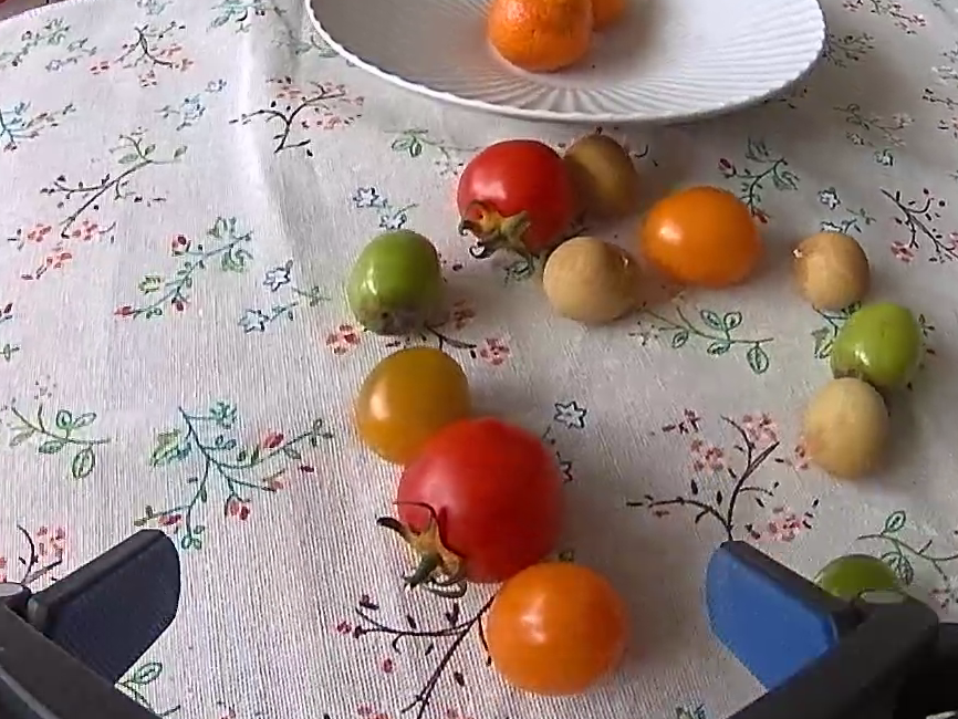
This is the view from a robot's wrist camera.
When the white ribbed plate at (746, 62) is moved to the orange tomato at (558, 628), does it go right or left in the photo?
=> Left.
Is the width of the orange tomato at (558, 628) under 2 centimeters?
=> Nope.
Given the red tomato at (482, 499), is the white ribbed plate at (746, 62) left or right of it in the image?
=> Right.
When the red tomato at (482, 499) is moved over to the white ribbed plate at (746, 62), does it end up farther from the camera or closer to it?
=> Farther.
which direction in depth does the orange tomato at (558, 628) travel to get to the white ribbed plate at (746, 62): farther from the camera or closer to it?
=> Farther.
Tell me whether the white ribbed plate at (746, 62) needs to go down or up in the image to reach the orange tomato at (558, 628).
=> Down.
